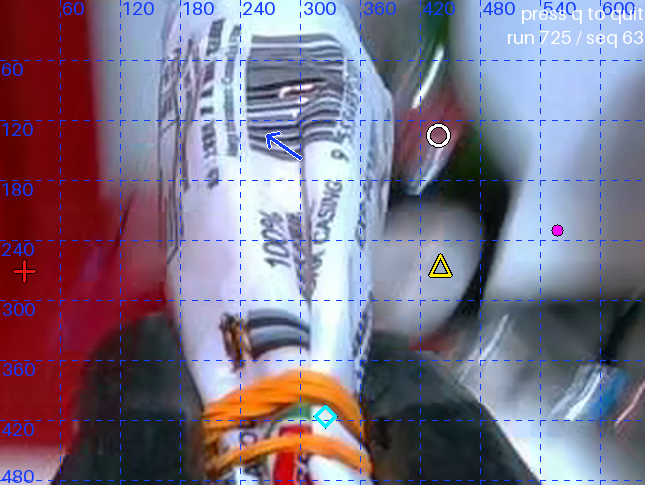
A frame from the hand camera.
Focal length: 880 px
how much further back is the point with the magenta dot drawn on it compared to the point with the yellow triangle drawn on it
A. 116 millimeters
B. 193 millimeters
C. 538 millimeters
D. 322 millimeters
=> A
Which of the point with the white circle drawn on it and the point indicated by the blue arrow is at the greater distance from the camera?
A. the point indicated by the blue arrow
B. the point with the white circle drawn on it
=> B
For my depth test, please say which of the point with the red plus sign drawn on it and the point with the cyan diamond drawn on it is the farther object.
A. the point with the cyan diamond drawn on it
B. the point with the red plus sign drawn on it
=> B
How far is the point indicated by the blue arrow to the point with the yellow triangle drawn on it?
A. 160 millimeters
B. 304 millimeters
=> B
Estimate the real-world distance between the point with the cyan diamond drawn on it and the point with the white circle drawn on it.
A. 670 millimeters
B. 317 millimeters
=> B
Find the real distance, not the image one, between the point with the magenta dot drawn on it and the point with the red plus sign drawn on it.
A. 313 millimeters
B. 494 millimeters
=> A
